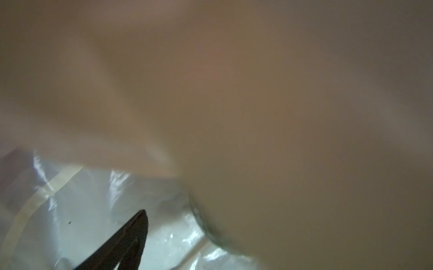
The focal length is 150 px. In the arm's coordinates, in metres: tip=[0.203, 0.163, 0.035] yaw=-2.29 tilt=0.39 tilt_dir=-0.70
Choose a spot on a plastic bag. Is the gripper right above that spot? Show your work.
Plastic bag: at (258, 93)
Spot straight below the gripper: (212, 195)
Error right in the picture ~ 0.035 m
Error up in the picture ~ 0.076 m
Picture right, in the arm's axes = (cos(yaw), sin(yaw)) = (cos(-2.29), sin(-2.29)) = (-0.659, -0.752)
Picture up, in the arm's axes = (-sin(yaw), cos(yaw)) = (0.752, -0.659)
Move = error right * picture right + error up * picture up = 0.035 * (-0.659, -0.752) + 0.076 * (0.752, -0.659) = (0.034, -0.076) m
Target = tip + move = (0.203, 0.163) + (0.034, -0.076) = (0.237, 0.087) m
Distance to move = sqrt(0.034**2 + (-0.076)**2) = 0.083 m
Lined up (within 0.02 m)? 0.083 >= 0.02, so no
